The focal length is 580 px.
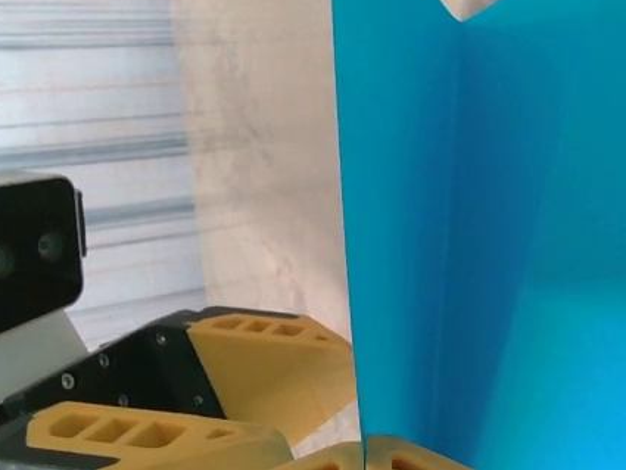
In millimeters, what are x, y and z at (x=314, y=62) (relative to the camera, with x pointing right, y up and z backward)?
(1, 77, -262)

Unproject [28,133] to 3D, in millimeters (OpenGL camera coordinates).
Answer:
(-277, 99, -595)

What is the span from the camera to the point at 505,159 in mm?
133

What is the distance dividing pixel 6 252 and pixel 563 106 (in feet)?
0.49

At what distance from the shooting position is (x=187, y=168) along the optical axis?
0.66 meters

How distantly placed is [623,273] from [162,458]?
0.330ft

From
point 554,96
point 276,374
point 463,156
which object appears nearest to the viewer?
point 554,96

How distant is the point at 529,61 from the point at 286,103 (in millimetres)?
191

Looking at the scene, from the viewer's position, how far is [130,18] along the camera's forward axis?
1.931 feet

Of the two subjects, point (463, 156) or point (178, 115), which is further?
point (178, 115)

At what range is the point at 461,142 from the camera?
143mm

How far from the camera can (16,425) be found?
0.14 metres

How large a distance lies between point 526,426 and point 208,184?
442mm

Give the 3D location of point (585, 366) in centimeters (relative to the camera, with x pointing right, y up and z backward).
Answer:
(6.0, -2.9, -12.1)

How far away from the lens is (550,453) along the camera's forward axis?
132 millimetres

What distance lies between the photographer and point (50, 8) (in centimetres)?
56.5

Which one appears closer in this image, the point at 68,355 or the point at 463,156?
the point at 463,156

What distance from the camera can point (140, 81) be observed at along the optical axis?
0.61m

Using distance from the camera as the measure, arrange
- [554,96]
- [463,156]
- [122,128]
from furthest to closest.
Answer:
[122,128] → [463,156] → [554,96]

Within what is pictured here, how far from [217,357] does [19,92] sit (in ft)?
1.59

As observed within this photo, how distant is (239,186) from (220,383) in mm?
247

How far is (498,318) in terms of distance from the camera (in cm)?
13.8

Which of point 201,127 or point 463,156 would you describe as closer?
point 463,156
